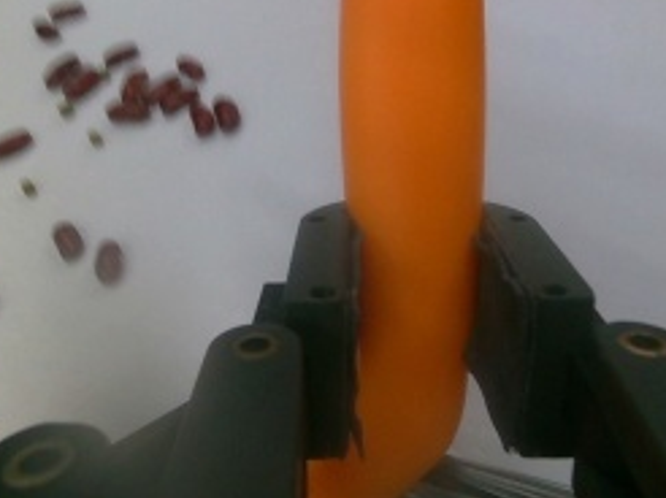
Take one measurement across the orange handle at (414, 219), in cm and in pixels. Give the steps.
Physical size ≈ 1.9 cm
Edge pixels: (355, 216), (477, 224)
Size in the image = √((477 - 355)² + (224 - 216)²) = 122 px
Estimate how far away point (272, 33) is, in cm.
24.8
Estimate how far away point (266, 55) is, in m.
0.24
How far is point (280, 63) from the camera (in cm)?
23.8
